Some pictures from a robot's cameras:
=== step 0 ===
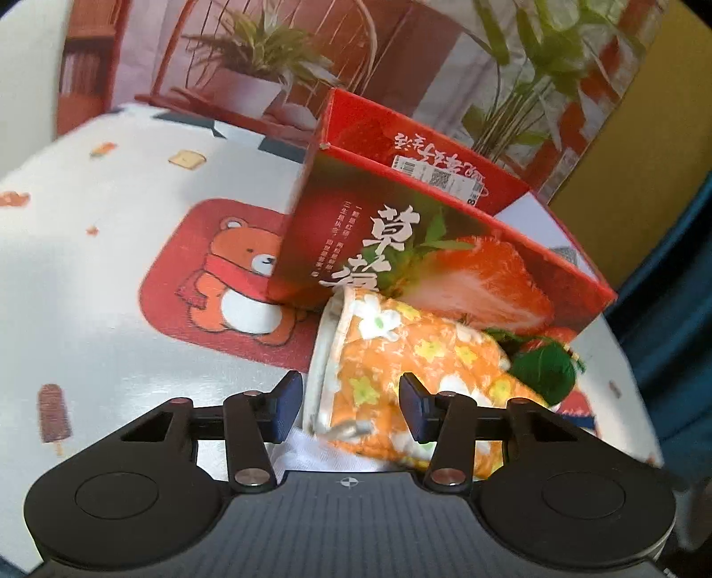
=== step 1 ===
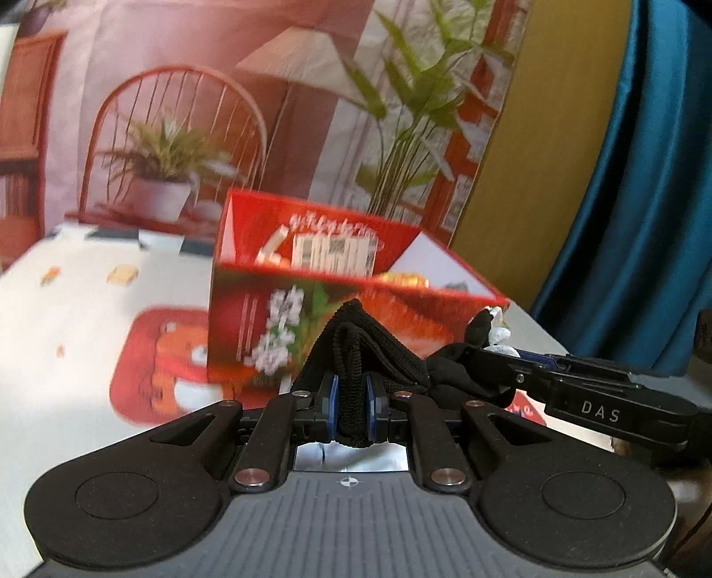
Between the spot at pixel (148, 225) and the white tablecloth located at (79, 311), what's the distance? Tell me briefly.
About 0.413 m apart.
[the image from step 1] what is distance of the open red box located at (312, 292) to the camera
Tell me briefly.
Its depth is about 0.263 m.
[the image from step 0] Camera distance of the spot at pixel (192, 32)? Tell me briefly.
The spot at pixel (192, 32) sits about 0.440 m away.
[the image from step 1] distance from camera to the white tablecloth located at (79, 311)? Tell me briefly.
About 0.290 m.
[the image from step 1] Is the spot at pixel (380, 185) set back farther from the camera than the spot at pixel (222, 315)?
Yes
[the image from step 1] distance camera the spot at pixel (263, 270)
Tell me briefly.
About 0.242 m from the camera.
